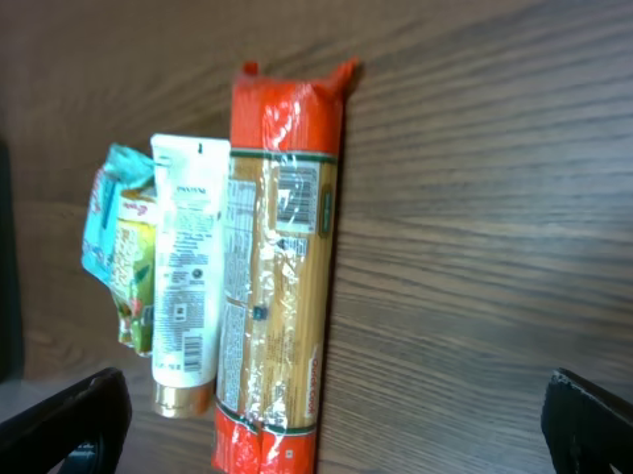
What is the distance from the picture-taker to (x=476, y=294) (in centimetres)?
23.5

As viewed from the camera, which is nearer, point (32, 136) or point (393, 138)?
point (393, 138)

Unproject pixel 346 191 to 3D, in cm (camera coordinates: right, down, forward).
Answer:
(2.0, -3.0, 28.3)

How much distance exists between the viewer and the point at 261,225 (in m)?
0.276

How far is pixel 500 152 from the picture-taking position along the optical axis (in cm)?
22.6

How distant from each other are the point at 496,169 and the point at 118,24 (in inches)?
15.86

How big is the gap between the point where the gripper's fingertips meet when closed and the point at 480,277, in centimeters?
16.5

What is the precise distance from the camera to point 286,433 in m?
0.282

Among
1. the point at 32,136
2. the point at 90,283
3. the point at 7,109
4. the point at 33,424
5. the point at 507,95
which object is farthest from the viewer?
the point at 7,109

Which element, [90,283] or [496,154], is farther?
[90,283]

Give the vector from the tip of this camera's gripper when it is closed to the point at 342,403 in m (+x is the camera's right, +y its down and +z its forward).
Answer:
(0.014, 0.078, 0.194)

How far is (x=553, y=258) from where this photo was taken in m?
0.212

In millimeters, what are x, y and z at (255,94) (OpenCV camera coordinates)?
(-39, -91, 273)

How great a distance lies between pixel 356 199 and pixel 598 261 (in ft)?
0.459

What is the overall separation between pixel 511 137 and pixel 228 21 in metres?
0.243

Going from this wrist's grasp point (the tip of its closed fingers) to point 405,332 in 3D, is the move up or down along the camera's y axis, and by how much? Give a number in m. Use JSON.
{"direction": "down", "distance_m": 0.024}

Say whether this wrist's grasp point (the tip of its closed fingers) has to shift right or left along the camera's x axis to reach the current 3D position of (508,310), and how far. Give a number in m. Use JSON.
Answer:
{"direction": "right", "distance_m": 0.100}

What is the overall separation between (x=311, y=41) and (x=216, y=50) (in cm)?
9.7

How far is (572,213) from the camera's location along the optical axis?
0.679ft

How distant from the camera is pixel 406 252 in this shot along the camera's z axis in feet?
0.851

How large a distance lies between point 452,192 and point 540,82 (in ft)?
0.235

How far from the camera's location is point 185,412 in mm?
325

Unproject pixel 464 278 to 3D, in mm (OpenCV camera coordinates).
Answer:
(84, 24, 239)

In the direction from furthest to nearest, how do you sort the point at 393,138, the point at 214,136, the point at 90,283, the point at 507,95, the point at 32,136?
the point at 32,136 > the point at 90,283 > the point at 214,136 > the point at 393,138 > the point at 507,95

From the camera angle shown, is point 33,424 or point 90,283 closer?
point 33,424

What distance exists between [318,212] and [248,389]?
12.8cm

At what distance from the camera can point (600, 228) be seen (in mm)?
200
